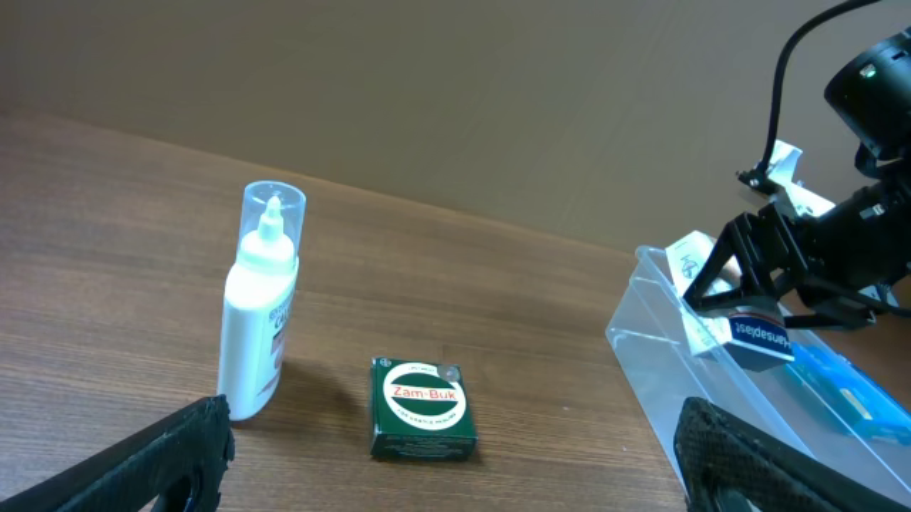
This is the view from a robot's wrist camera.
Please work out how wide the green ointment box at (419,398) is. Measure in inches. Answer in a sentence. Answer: I'd say 2.4 inches.
